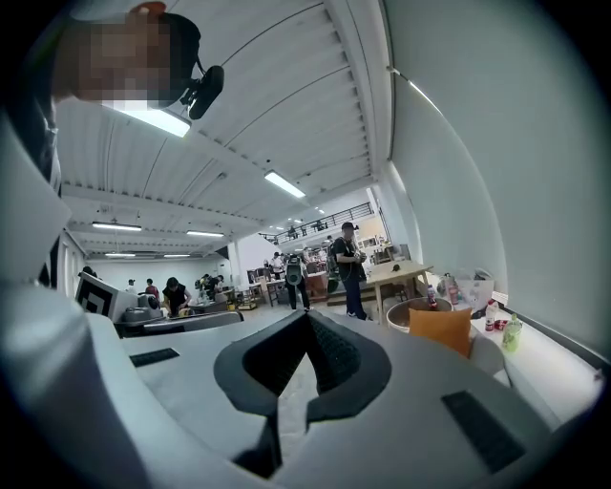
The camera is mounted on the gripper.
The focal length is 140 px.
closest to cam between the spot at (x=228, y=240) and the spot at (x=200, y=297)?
spot at (x=200, y=297)
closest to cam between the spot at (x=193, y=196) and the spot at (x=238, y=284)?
spot at (x=193, y=196)
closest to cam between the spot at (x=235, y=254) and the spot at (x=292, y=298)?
spot at (x=292, y=298)
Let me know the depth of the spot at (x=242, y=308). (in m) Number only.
4.3
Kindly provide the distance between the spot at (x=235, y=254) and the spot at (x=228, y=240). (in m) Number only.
0.6
